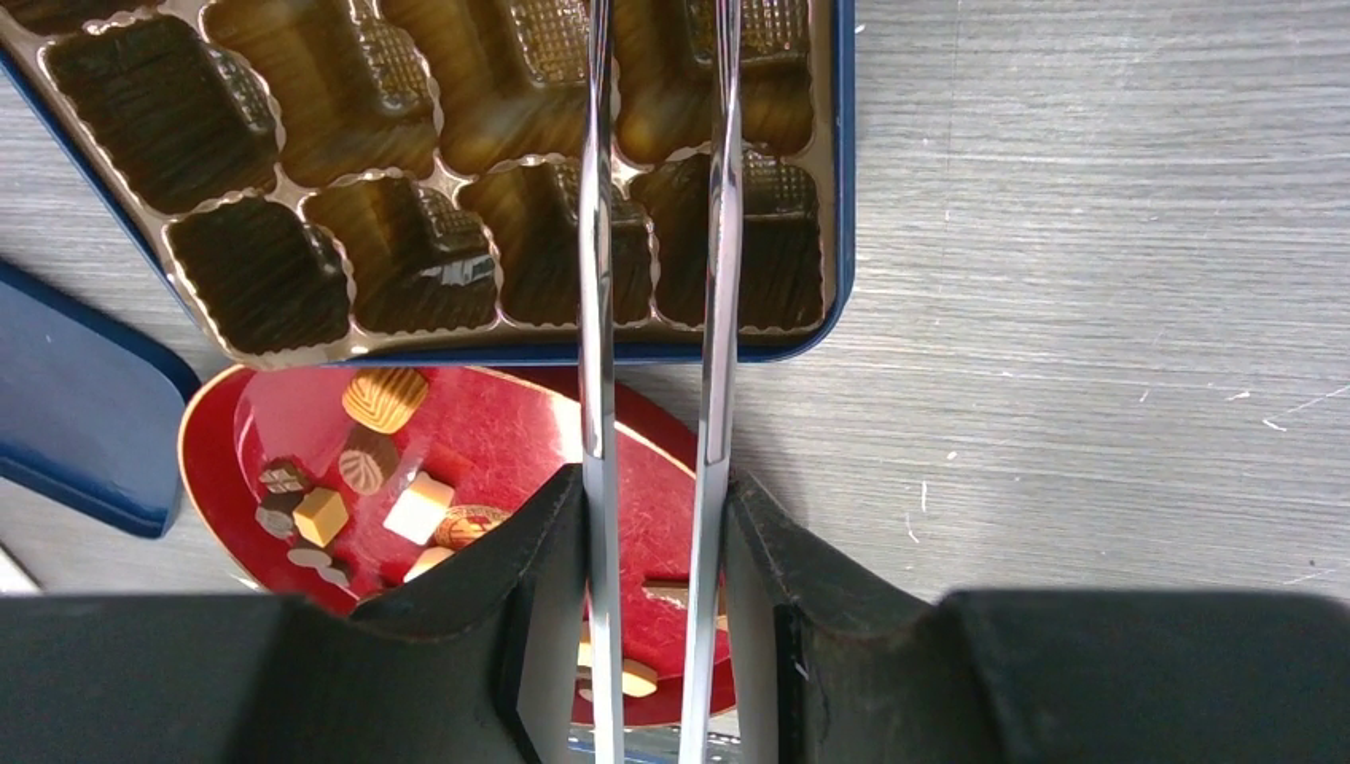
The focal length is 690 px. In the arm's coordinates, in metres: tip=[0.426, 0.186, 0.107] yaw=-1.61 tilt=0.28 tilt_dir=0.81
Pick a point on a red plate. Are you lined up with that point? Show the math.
Red plate: at (489, 436)
Spot straight below the gripper: (716, 265)
Gap right in the picture ≈ -0.094 m
Gap up in the picture ≈ -0.095 m
Picture right, in the arm's axes = (cos(yaw), sin(yaw)) = (cos(-1.61), sin(-1.61)) = (-0.039, -0.999)
Picture up, in the arm's axes = (-sin(yaw), cos(yaw)) = (0.999, -0.039)
Move = gap right * picture right + gap up * picture up = -0.094 * (-0.039, -0.999) + (-0.095) * (0.999, -0.039) = (-0.091, 0.098) m
Target = tip + move = (0.426, 0.186) + (-0.091, 0.098) = (0.335, 0.284) m
Distance to move = sqrt((-0.091)^2 + 0.098^2) = 0.134 m
Lined up (within 0.02 m)? 0.134 >= 0.02, so no
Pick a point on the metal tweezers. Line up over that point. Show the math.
Metal tweezers: at (593, 194)
Spot straight below the gripper: (716, 265)
Gap right in the picture ≈ -0.011 m
Gap up in the picture ≈ 0.061 m
Picture right, in the arm's axes = (cos(yaw), sin(yaw)) = (cos(-1.61), sin(-1.61)) = (-0.039, -0.999)
Picture up, in the arm's axes = (-sin(yaw), cos(yaw)) = (0.999, -0.039)
Move = gap right * picture right + gap up * picture up = -0.011 * (-0.039, -0.999) + 0.061 * (0.999, -0.039) = (0.061, 0.009) m
Target = tip + move = (0.426, 0.186) + (0.061, 0.009) = (0.487, 0.195) m
Distance to move = sqrt(0.061^2 + 0.009^2) = 0.062 m
Lined up already (within 0.02 m)? 0.062 >= 0.02, so no
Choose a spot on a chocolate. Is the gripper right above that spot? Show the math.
Chocolate: at (368, 462)
Spot straight below the gripper: (716, 265)
Gap right in the picture ≈ -0.148 m
Gap up in the picture ≈ -0.108 m
Picture right, in the arm's axes = (cos(yaw), sin(yaw)) = (cos(-1.61), sin(-1.61)) = (-0.039, -0.999)
Picture up, in the arm's axes = (-sin(yaw), cos(yaw)) = (0.999, -0.039)
Move = gap right * picture right + gap up * picture up = -0.148 * (-0.039, -0.999) + (-0.108) * (0.999, -0.039) = (-0.102, 0.152) m
Target = tip + move = (0.426, 0.186) + (-0.102, 0.152) = (0.324, 0.338) m
Distance to move = sqrt((-0.102)^2 + 0.152^2) = 0.183 m
Lined up (within 0.02 m)? 0.183 >= 0.02, so no
